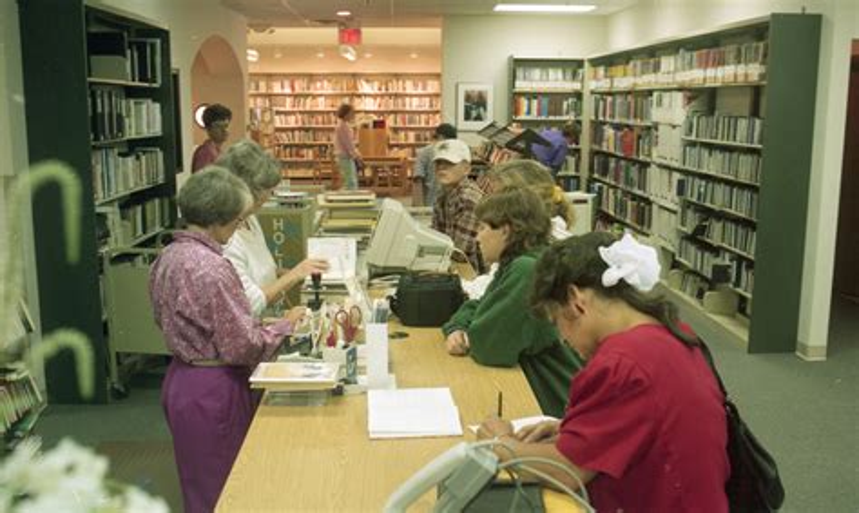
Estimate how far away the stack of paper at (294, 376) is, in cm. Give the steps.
Edge pixels: (249, 377), (338, 376)
Real size parallel to the image plane ~ 25.2 cm
Size in pixels = sqrt((338 - 249)**2 + (377 - 376)**2) = 89 px
Focal length ~ 830 px
Distance from the camera = focal length * real size / size in pixels = 830 * 25.2 / 89 = 235.0 cm
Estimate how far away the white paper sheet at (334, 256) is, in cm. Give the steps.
Edge pixels: (307, 255), (357, 255)
Real size parallel to the image plane ~ 23.5 cm
Size in pixels = 357 - 307 = 50 px
Distance from the camera = focal length * real size / size in pixels = 830 * 23.5 / 50 = 390.1 cm
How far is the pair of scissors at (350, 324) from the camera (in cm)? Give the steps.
Edge pixels: (351, 305), (351, 343)
Real size parallel to the image plane ~ 12.4 cm
Size in pixels = 343 - 305 = 38 px
Distance from the camera = focal length * real size / size in pixels = 830 * 12.4 / 38 = 270.8 cm
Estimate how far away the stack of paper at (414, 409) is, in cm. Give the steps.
Edge pixels: (367, 414), (459, 411)
Real size parallel to the image plane ~ 25.2 cm
Size in pixels = sqrt((459 - 367)**2 + (414 - 411)**2) = 92 px
Distance from the camera = focal length * real size / size in pixels = 830 * 25.2 / 92 = 227.3 cm
